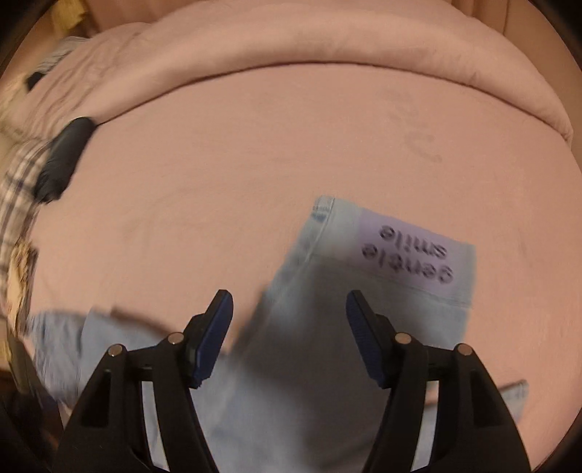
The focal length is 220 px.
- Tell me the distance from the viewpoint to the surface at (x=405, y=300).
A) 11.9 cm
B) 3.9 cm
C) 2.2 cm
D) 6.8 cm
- A)
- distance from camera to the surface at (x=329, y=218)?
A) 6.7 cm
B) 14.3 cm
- B)
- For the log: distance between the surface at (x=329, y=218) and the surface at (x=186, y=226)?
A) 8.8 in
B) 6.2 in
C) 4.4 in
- C)
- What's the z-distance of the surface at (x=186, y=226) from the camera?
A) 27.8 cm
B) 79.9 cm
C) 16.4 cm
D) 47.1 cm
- C)
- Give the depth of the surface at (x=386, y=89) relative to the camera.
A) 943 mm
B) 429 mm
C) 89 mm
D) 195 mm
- D)
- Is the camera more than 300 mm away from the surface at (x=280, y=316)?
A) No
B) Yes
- A)
